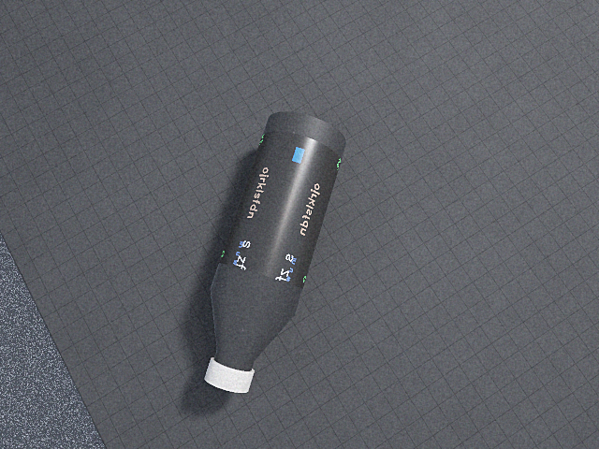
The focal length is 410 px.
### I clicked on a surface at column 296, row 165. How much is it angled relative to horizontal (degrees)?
6

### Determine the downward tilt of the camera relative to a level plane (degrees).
79

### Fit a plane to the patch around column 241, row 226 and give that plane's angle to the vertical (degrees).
49

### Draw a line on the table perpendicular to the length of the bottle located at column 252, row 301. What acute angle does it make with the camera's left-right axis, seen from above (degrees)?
16

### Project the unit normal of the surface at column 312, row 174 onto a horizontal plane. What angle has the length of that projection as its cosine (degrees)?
61

